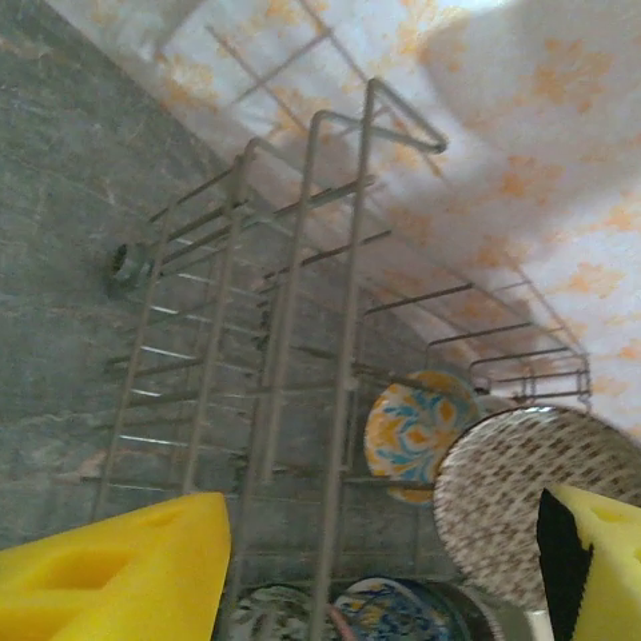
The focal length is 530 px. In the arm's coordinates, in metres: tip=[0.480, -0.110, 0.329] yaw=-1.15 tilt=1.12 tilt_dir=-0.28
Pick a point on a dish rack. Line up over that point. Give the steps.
Dish rack: pixel (309, 341)
Where the gripper would land: left of the picture
Offset right in the picture ≈ 0.263 m
Offset up in the picture ≈ 0.143 m
Picture right, in the arm's axes = (cos(yaw), sin(yaw)) = (cos(-1.15), sin(-1.15)) = (0.408, -0.913)
Picture up, in the arm's axes = (-sin(yaw), cos(yaw)) = (0.913, 0.408)
Move = offset right * picture right + offset up * picture up = 0.263 * (0.408, -0.913) + 0.143 * (0.913, 0.408) = (0.238, -0.182) m
New position = tip + move = (0.480, -0.110) + (0.238, -0.182) = (0.718, -0.292) m
Length of the move = sqrt(0.238^2 + (-0.182)^2) = 0.300 m
Already lined up (within 0.02 m)? 0.300 >= 0.02, so no
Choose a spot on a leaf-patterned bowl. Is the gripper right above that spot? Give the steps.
Leaf-patterned bowl: pixel (413, 423)
Where the gripper would land: left of the picture
Offset right in the picture ≈ 0.354 m
Offset up in the picture ≈ 0.067 m
Picture right, in the arm's axes = (cos(yaw), sin(yaw)) = (cos(-1.15), sin(-1.15)) = (0.408, -0.913)
Picture up, in the arm's axes = (-sin(yaw), cos(yaw)) = (0.913, 0.408)
Move = offset right * picture right + offset up * picture up = 0.354 * (0.408, -0.913) + 0.067 * (0.913, 0.408) = (0.206, -0.296) m
New position = tip + move = (0.480, -0.110) + (0.206, -0.296) = (0.686, -0.406) m
Length of the move = sqrt(0.206^2 + (-0.296)^2) = 0.361 m
Lined up (within 0.02 m)? 0.361 >= 0.02, so no
